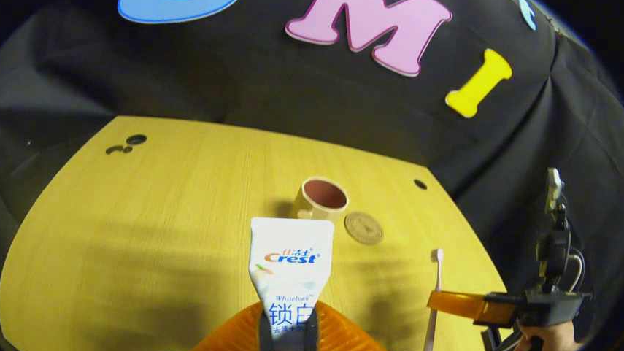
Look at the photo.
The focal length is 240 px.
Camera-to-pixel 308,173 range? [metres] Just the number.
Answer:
0.555
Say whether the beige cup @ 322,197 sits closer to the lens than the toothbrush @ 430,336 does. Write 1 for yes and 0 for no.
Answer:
0
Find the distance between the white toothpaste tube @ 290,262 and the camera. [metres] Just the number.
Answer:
0.124
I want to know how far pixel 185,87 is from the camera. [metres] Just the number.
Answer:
0.486
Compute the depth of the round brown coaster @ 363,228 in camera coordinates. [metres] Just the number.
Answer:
0.460
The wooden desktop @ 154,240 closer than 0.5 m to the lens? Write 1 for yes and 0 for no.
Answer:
1
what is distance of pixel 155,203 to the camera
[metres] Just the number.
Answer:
0.328
